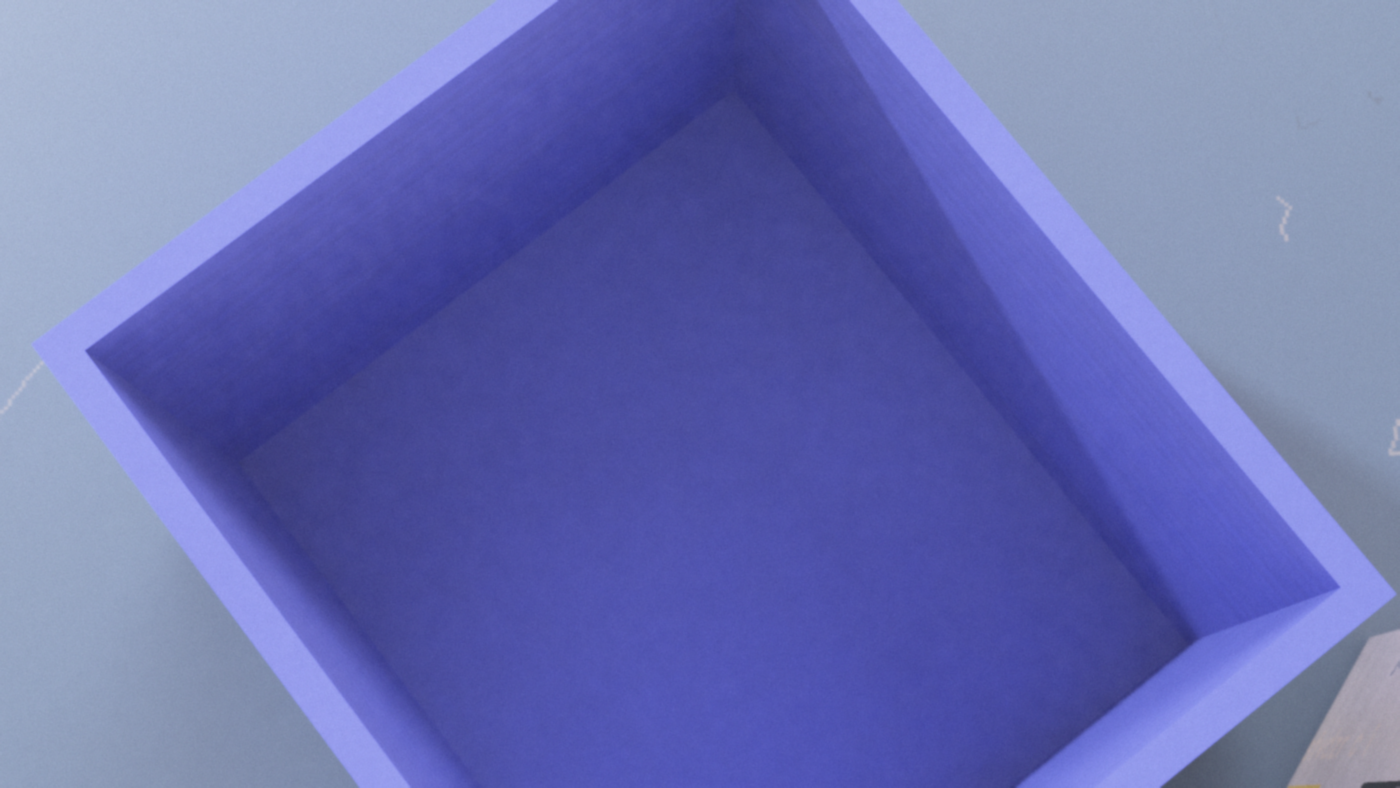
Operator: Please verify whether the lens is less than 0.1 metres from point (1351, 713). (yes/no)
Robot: No
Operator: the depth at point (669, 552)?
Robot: 0.326 metres
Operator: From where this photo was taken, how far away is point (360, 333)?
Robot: 0.315 metres
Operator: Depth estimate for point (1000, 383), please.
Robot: 0.316 metres
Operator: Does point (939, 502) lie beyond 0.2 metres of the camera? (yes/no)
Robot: Yes
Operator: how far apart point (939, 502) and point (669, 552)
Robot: 0.040 metres
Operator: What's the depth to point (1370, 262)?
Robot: 0.336 metres
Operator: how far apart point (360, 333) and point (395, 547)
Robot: 0.033 metres
